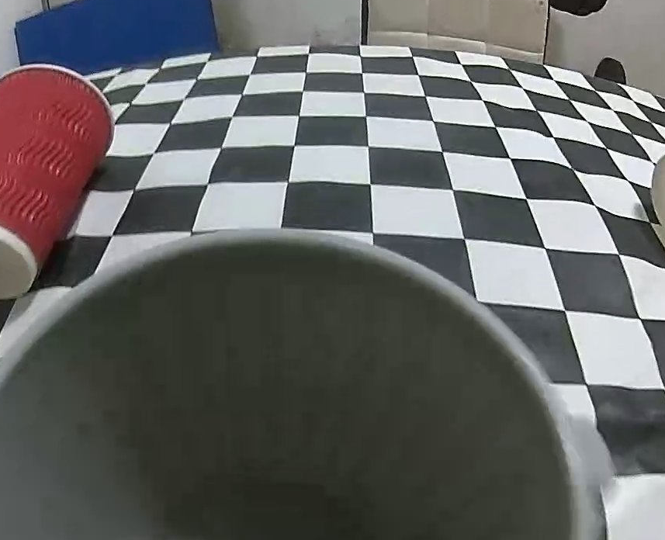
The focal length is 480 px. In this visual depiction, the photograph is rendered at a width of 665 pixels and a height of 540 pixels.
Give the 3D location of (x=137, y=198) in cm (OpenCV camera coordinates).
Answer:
(-10.8, -4.5, 25.6)

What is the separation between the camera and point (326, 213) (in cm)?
24.0

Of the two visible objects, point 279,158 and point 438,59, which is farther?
point 438,59

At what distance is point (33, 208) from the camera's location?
0.193 m

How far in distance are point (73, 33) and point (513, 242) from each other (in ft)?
3.512

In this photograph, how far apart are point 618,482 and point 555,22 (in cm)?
245.9

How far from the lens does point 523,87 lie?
0.366 meters

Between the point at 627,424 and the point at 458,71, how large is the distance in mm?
316

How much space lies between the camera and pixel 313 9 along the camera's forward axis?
187.1cm

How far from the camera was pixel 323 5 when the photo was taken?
1852 millimetres

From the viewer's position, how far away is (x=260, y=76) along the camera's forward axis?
0.366 m

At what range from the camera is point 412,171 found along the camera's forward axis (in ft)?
0.879

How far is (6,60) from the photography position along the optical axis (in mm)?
822

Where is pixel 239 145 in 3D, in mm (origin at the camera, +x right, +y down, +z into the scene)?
(-55, -79, 289)

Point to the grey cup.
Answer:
(260,518)

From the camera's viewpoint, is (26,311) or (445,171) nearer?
(26,311)

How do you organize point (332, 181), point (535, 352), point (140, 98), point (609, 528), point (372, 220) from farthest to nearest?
point (140, 98) > point (332, 181) > point (372, 220) > point (535, 352) > point (609, 528)

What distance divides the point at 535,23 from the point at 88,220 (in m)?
1.025
